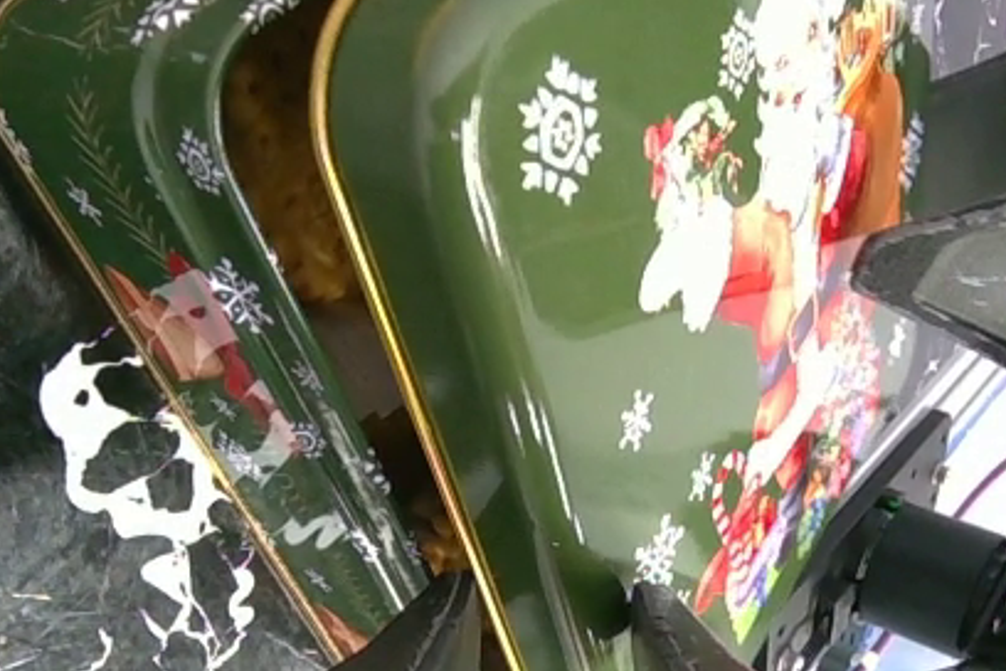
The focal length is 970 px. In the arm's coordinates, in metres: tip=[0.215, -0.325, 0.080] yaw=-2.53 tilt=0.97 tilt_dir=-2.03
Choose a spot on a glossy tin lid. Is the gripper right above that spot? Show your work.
Glossy tin lid: pixel (617, 109)
Going straight down, the gripper lands at: (556, 602)
Offset right in the picture ~ -0.001 m
Offset up in the picture ~ 0.072 m
Picture right, in the arm's axes = (cos(yaw), sin(yaw)) = (cos(-2.53), sin(-2.53)) = (-0.819, -0.574)
Picture up, in the arm's axes = (-sin(yaw), cos(yaw)) = (0.574, -0.819)
Move = offset right * picture right + offset up * picture up = -0.001 * (-0.819, -0.574) + 0.072 * (0.574, -0.819) = (0.042, -0.058) m
New position = tip + move = (0.215, -0.325) + (0.042, -0.058) = (0.257, -0.383) m
Length of the move = sqrt(0.042**2 + (-0.058)**2) = 0.072 m
Lined up (within 0.02 m)? 0.072 >= 0.02, so no
